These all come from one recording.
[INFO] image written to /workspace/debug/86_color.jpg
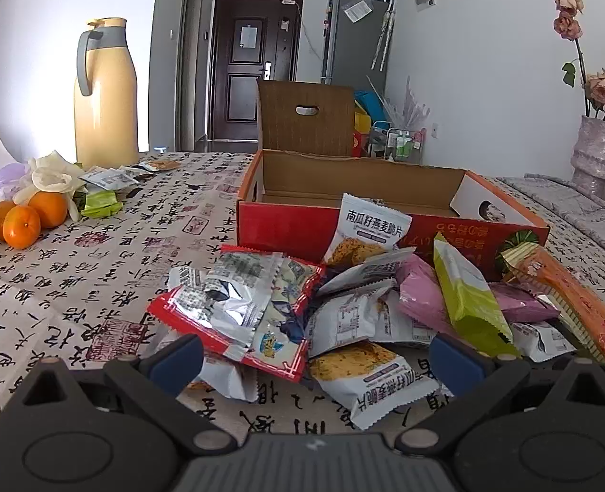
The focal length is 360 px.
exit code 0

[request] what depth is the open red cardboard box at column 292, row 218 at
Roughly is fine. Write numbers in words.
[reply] thirty-one centimetres
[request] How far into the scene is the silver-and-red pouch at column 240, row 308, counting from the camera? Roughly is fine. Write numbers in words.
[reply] twenty centimetres
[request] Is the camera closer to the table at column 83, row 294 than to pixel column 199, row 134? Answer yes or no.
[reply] yes
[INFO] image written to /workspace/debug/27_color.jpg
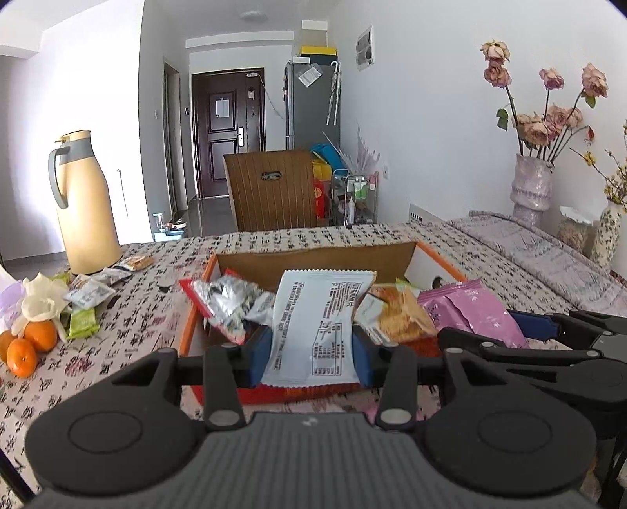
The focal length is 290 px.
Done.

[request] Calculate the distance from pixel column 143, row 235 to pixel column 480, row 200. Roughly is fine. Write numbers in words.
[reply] two hundred seventy-nine centimetres
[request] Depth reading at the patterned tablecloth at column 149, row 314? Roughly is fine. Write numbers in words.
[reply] forty centimetres
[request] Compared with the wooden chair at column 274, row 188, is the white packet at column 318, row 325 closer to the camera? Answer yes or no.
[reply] yes
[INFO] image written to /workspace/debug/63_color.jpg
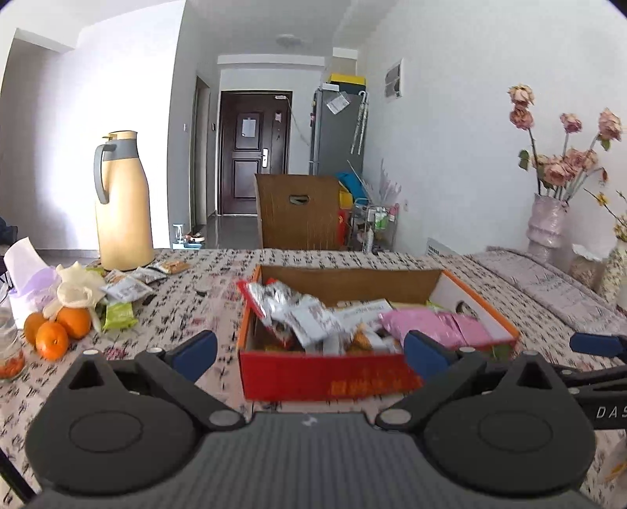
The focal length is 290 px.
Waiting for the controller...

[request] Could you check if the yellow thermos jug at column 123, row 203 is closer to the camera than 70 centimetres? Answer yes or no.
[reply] yes
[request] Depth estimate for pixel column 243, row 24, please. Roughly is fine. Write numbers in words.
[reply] two hundred fifty-nine centimetres
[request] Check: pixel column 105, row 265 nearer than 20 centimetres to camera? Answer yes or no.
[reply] no
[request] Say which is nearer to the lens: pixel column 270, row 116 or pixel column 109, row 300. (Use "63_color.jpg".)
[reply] pixel column 109, row 300
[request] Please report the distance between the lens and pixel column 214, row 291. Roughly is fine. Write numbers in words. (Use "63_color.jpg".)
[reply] fifty-two centimetres
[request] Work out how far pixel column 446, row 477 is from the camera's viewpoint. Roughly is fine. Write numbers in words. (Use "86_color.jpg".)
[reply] five centimetres
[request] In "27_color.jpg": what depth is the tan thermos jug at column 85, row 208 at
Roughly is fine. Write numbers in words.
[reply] forty-seven centimetres
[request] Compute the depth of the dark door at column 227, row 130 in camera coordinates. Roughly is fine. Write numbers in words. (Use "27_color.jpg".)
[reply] four hundred thirty-two centimetres
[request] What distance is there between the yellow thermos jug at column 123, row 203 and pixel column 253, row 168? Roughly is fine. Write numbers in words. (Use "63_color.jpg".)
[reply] four hundred forty-one centimetres
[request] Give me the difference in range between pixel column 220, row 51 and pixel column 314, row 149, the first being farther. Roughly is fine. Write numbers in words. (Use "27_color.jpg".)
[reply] eighty-five centimetres
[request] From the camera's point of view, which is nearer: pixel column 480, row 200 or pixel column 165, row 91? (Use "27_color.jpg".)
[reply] pixel column 480, row 200
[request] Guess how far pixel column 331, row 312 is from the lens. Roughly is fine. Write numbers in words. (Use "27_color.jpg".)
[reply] fifteen centimetres
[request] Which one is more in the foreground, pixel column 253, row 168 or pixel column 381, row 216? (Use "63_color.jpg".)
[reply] pixel column 381, row 216
